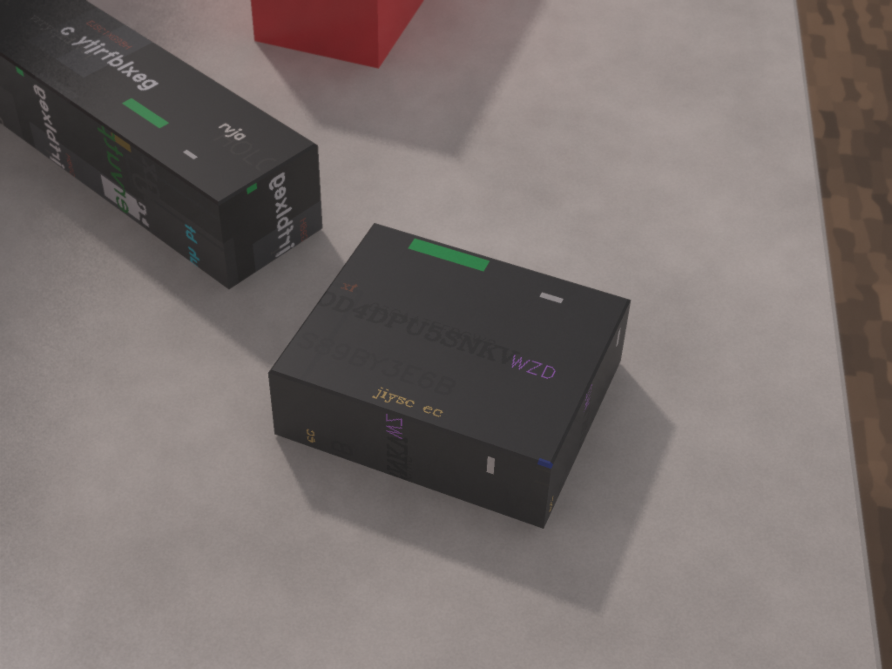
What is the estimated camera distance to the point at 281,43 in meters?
0.54

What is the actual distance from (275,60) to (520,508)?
0.24 meters

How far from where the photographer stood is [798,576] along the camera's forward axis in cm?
37.0

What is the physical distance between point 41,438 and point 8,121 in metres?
0.15

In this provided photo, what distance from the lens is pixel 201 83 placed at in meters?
0.46

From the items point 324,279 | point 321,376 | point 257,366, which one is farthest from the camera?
point 324,279

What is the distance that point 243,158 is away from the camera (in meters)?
0.43

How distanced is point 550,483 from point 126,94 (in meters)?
0.20

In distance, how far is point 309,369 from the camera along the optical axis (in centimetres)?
38.1

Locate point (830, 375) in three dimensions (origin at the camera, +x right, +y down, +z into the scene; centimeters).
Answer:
(12.0, 1.3, 42.2)

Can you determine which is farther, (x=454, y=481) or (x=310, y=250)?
(x=310, y=250)

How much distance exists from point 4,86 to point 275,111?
9.7cm

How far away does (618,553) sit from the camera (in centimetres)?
37.4

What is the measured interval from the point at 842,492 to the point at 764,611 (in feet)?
0.16

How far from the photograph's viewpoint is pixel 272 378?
382mm

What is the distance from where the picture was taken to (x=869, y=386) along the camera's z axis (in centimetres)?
141.5

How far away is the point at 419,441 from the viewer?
37.4 cm

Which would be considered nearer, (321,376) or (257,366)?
(321,376)

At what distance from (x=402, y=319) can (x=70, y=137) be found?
149 millimetres

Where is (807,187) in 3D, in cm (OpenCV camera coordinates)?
(13.0, -5.3, 48.7)

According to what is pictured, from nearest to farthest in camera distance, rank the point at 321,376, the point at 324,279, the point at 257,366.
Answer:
the point at 321,376, the point at 257,366, the point at 324,279

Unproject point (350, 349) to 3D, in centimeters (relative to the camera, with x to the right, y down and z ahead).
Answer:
(-2.7, 0.4, 38.7)

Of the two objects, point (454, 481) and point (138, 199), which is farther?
point (138, 199)
